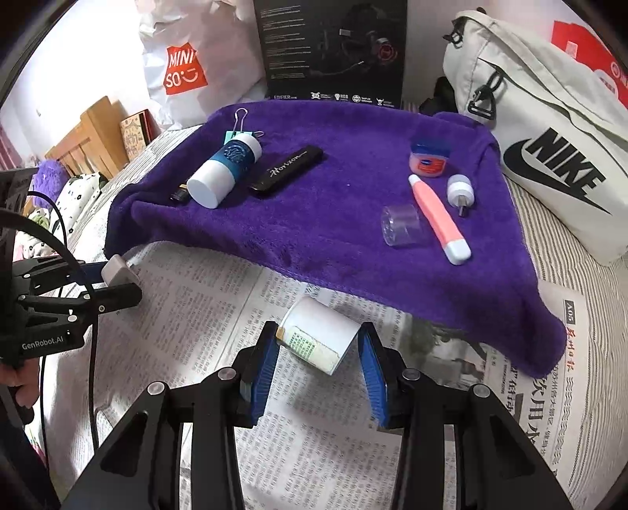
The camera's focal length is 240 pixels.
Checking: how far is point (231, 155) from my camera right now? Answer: Maybe 18.5 cm.
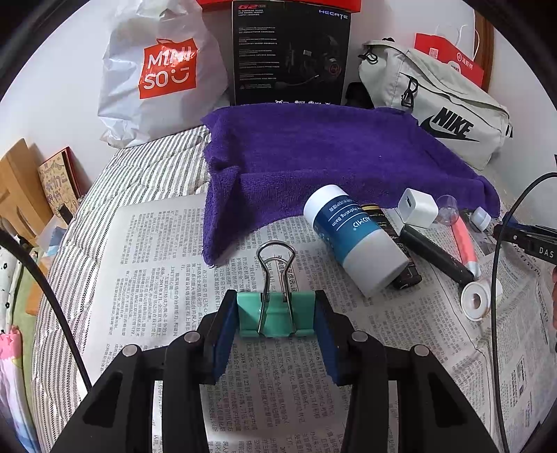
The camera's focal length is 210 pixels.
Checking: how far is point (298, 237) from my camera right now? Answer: Maybe 15.7 cm.
